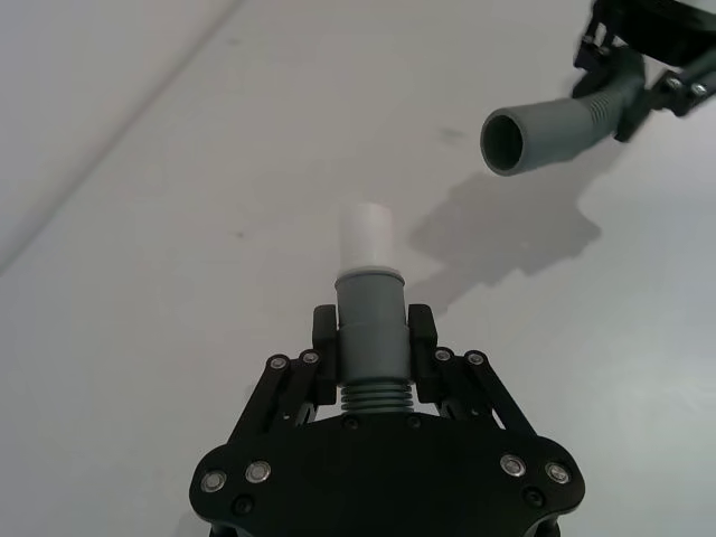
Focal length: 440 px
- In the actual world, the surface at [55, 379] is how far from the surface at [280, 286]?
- 14.9 cm.
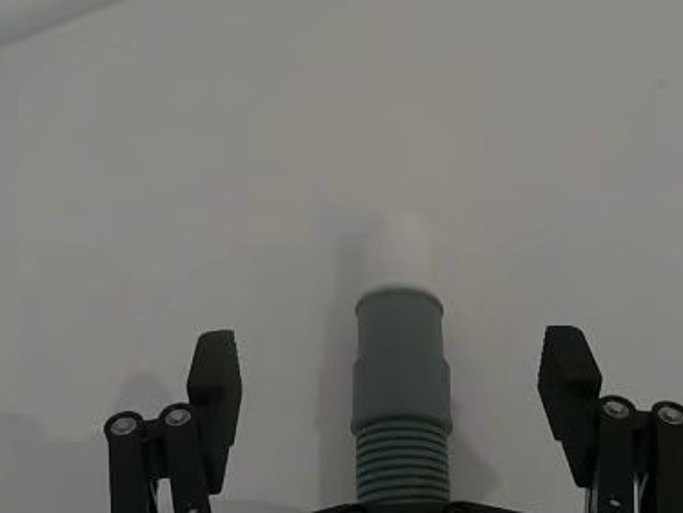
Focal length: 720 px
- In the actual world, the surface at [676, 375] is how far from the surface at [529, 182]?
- 8.5 cm.
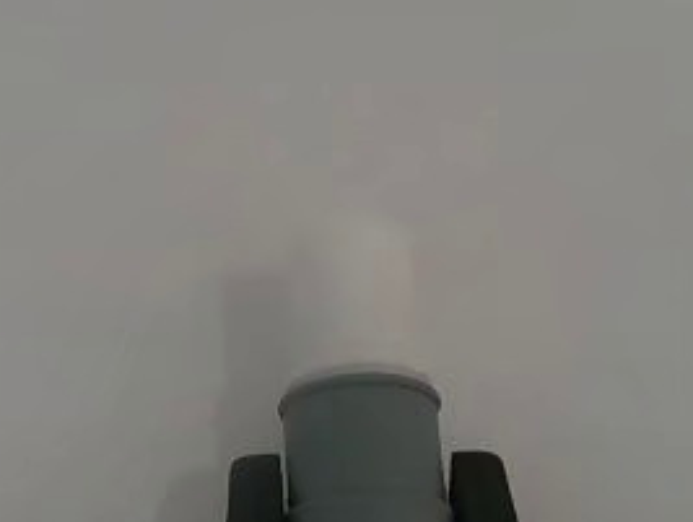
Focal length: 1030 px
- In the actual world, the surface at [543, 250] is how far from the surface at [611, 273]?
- 1.4 cm.
